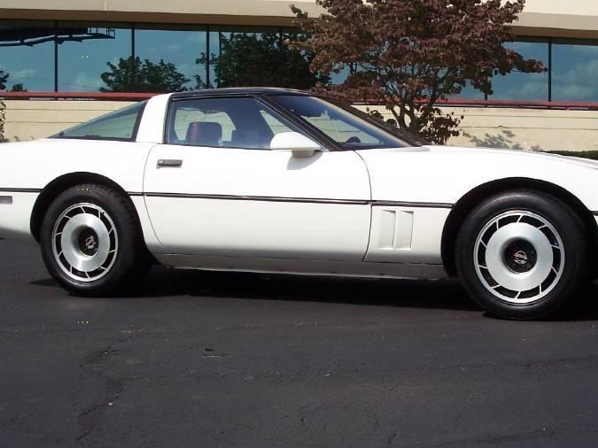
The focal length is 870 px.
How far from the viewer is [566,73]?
2122 cm

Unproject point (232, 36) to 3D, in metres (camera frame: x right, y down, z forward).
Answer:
(-1.55, -4.40, 20.54)

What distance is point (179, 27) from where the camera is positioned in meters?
20.5

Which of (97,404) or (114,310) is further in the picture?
(114,310)

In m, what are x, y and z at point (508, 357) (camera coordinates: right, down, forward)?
(0.99, 0.63, 4.05)

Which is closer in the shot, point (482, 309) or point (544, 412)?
point (544, 412)

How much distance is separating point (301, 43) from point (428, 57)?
2.73m

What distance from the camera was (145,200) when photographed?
18.4 feet

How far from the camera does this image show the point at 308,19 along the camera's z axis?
16.6m

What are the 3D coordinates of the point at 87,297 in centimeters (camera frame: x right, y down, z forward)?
(-139, 48, 584)

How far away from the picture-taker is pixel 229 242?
540 cm

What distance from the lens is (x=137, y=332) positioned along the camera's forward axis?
186 inches

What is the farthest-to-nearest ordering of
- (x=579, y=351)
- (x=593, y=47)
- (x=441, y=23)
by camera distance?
1. (x=593, y=47)
2. (x=441, y=23)
3. (x=579, y=351)

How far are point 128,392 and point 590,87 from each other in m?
20.0

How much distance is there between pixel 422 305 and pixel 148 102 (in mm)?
2308

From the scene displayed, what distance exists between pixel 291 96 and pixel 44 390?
2.73 metres

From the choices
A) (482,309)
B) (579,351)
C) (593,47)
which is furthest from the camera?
(593,47)

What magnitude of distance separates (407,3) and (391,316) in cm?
1053

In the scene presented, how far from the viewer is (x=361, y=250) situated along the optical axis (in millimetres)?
5094

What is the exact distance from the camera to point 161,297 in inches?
229

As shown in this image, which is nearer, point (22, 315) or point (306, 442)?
point (306, 442)

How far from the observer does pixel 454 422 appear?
314 centimetres

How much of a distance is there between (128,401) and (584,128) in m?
18.6
